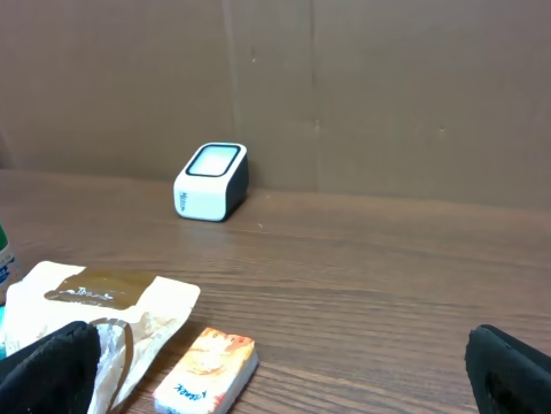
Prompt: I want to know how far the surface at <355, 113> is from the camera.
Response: Roughly 57.4 centimetres from the viewpoint.

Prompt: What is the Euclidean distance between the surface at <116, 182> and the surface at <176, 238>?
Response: My estimate is 30.9 centimetres.

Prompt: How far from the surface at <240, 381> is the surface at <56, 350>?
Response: Close to 23.5 centimetres.

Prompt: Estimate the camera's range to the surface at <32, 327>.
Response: Looks like 29.6 centimetres.

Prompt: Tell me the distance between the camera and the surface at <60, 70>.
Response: Roughly 75.4 centimetres from the viewpoint.

